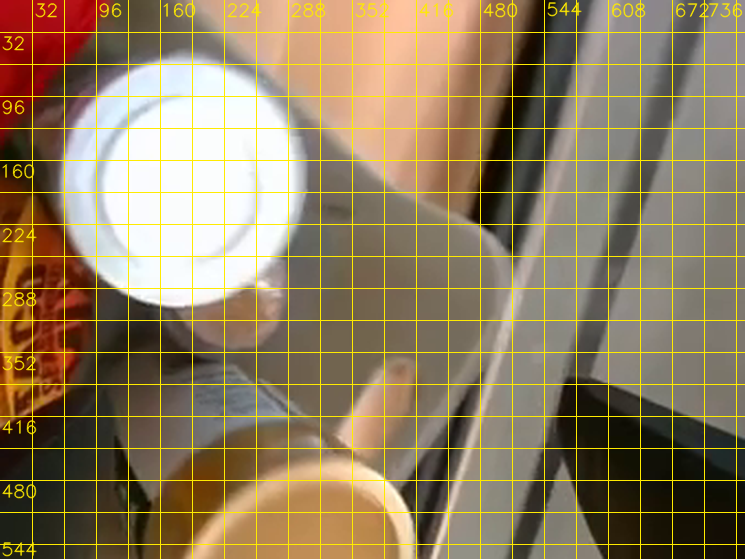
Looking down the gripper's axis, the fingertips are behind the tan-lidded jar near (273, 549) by 1.0 inches.
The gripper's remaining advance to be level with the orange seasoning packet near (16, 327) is 1.4 inches.
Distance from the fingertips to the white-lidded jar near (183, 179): 2.1 inches.
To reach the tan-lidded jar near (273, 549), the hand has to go left.
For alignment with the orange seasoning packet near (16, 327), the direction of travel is left.
